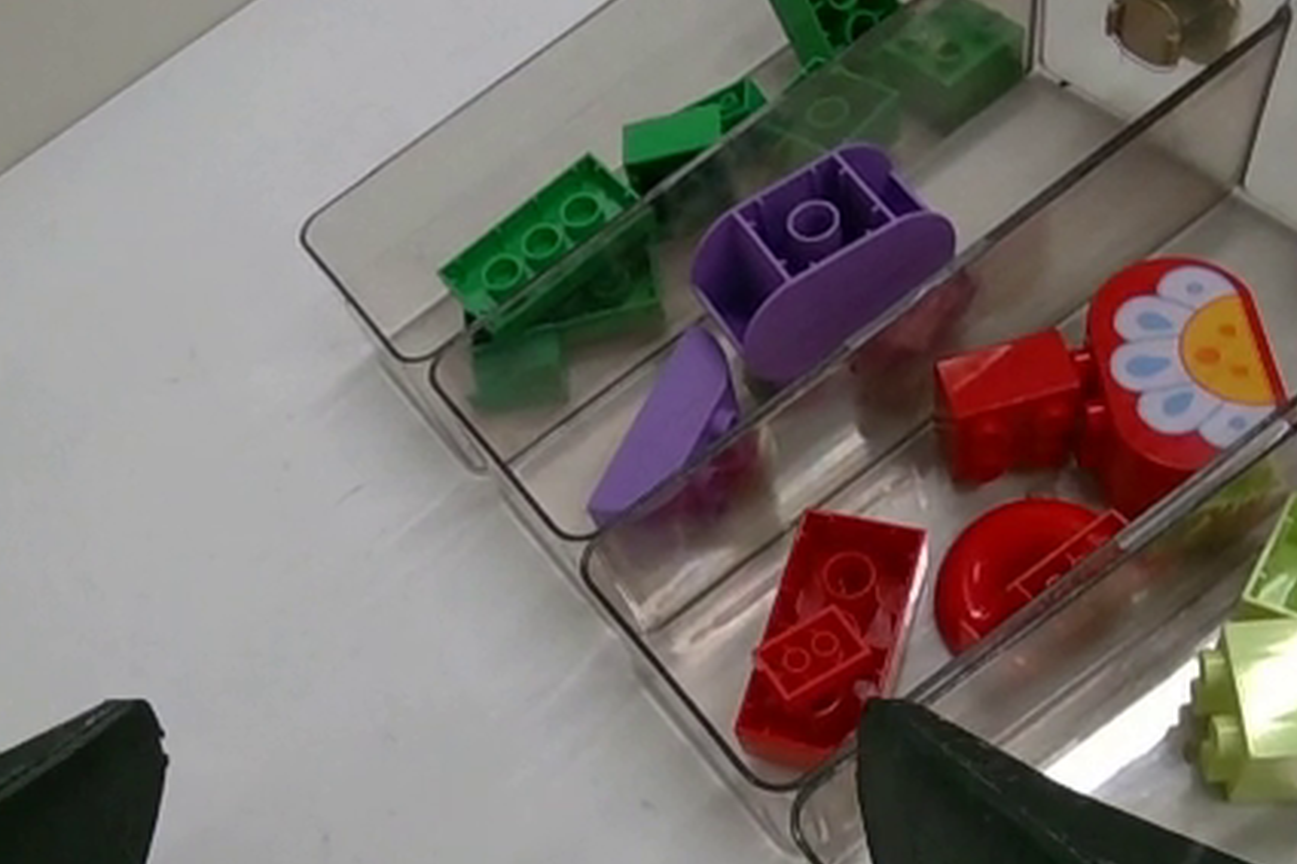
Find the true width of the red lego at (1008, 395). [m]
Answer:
0.034m
